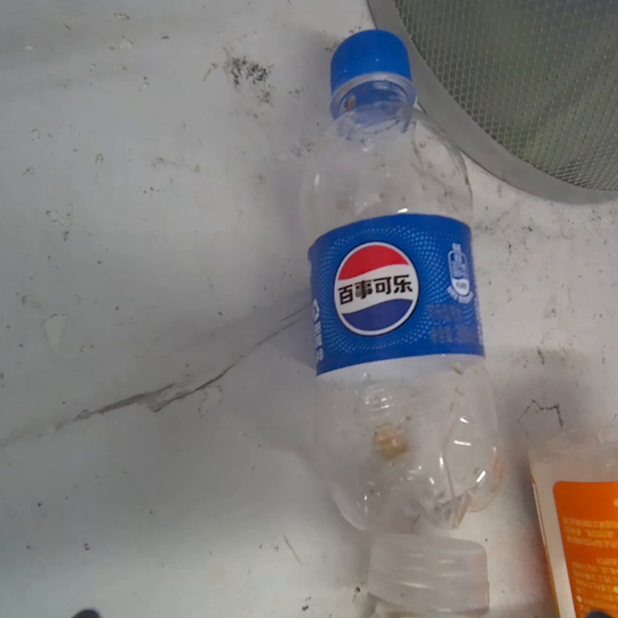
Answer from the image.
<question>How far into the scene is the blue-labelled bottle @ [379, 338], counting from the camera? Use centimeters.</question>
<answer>14.1</answer>
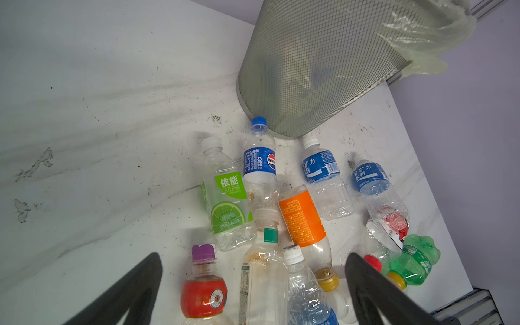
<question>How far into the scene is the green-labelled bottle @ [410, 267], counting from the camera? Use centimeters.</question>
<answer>36.6</answer>
